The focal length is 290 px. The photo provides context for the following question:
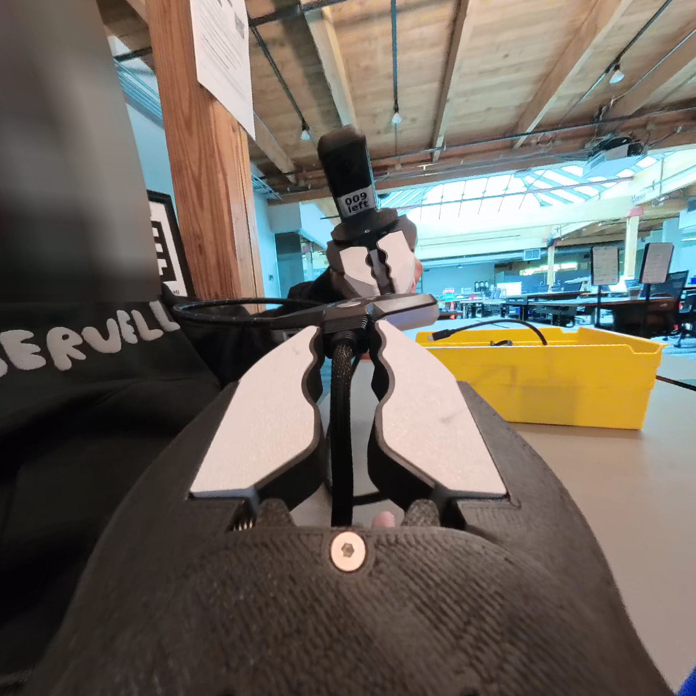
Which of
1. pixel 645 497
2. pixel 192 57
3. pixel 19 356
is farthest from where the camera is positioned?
pixel 192 57

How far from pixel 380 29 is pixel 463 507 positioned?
13.405 feet

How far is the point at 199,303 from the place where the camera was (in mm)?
316

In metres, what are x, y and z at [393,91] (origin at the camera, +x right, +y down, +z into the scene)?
(0.557, -3.139, 3.574)

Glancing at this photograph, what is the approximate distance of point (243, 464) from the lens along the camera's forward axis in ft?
0.224

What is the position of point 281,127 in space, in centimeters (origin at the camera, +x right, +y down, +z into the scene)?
(-95.0, -312.8, 414.8)

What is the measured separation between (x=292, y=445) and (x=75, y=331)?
392 mm

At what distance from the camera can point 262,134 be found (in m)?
4.030

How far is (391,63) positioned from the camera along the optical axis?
3.169 meters

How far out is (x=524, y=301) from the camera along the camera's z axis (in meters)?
4.249

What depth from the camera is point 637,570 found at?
0.172m

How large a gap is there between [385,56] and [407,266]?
413.8 centimetres

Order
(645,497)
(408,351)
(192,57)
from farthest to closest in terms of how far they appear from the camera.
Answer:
(192,57) → (645,497) → (408,351)

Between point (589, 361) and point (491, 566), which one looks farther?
point (589, 361)

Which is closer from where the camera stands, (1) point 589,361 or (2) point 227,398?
(2) point 227,398

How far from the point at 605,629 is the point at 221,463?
2.94 inches

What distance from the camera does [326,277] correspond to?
0.366 metres

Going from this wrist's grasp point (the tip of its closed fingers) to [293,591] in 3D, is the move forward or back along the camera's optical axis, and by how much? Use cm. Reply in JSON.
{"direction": "back", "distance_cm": 9.9}

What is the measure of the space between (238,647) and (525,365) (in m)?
0.389

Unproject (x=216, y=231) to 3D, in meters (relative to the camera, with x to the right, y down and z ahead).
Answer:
(-0.379, -0.336, 0.843)

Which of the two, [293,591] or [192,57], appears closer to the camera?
[293,591]

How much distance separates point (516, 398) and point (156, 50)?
1217mm

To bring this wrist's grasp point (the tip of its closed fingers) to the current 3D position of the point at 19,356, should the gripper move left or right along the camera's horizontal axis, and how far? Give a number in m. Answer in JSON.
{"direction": "left", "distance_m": 0.313}

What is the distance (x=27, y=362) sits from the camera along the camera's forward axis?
11.03 inches

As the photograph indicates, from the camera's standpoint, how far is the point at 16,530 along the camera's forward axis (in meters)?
0.192

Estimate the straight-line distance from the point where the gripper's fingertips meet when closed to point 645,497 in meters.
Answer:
0.280

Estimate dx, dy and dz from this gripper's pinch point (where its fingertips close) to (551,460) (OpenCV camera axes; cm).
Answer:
(20.2, 12.0, 14.6)
